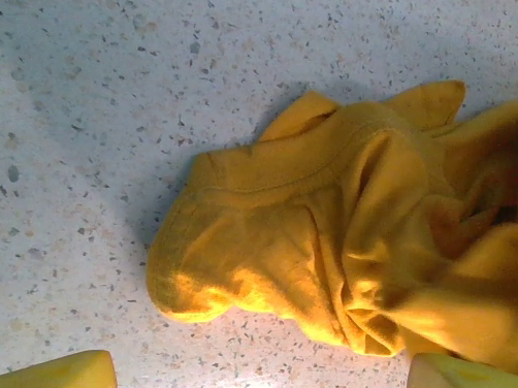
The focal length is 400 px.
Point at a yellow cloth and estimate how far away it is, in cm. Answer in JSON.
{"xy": [350, 226], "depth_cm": 17.0}
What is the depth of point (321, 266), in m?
0.175
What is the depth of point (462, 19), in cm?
24.4
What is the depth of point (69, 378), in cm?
7.5
